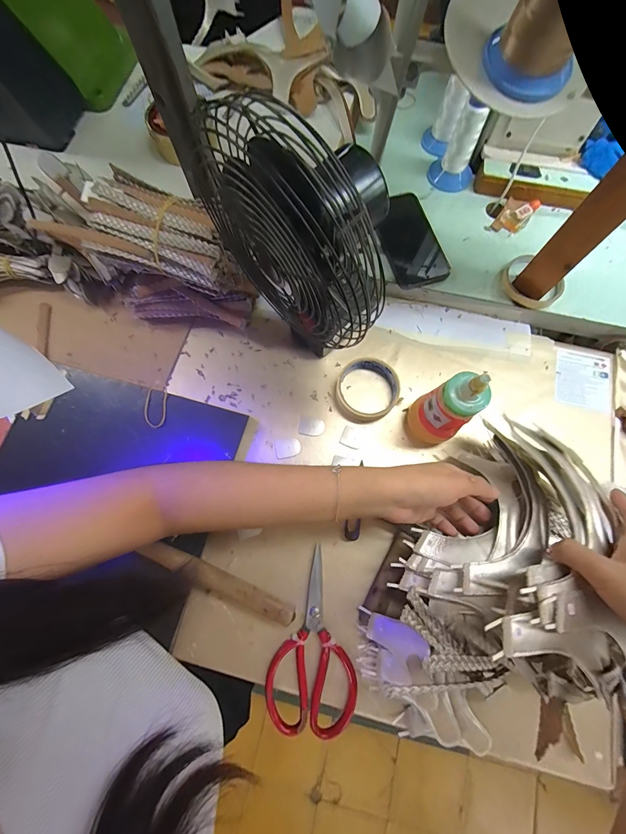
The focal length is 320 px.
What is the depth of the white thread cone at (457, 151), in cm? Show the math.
Endpoints: (488, 107), (440, 191)
Physical size ≈ 14.6 cm
Size in the image = √((488 - 440)² + (191 - 107)²) = 97 px
Depth = focal length · physical size / size in the image = 320 · 14.6 / 97 = 48.2 cm
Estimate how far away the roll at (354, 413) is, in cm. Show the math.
Endpoints: (334, 391), (400, 391)
Physical size ≈ 9.2 cm
Size in the image = 400 - 334 = 66 px
Depth = focal length · physical size / size in the image = 320 · 9.2 / 66 = 44.6 cm
